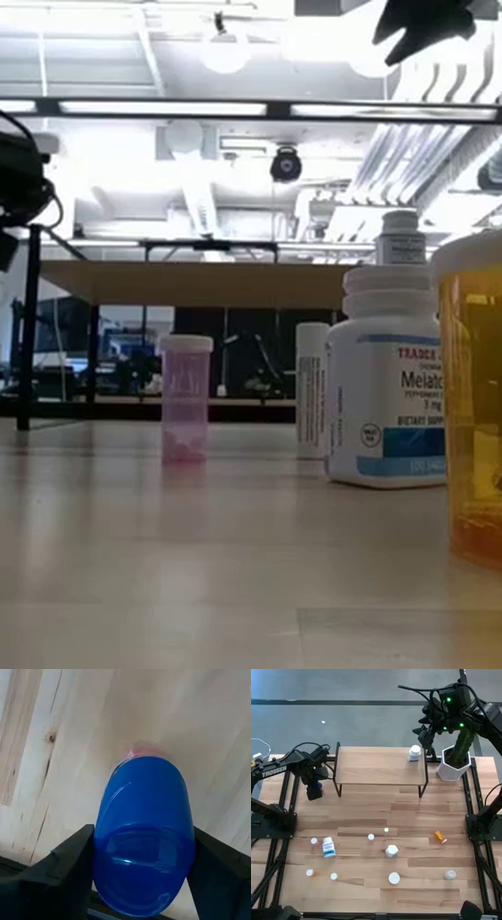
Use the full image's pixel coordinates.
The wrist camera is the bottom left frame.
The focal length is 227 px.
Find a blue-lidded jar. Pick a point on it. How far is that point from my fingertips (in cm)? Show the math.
Where the fingertips would meet: at (142, 836), depth: about 11.0 cm
Blue-lidded jar: at (142, 846), depth: about 8.0 cm
Ahead = object depth - fingertip depth = 8.0 - 11.0 = -3.0 cm
Right of the fingertips: about -0.3 cm
Down from the fingertips: about -0.1 cm
Straight-line distance = sqrt(ahead^2 + right^2 + down^2) = sqrt((-3.0)^2 + (-0.3)^2 + (-0.1)^2) = 3.0 cm
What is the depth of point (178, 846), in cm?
8.0
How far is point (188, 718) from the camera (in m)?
0.144
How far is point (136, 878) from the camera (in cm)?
8.5
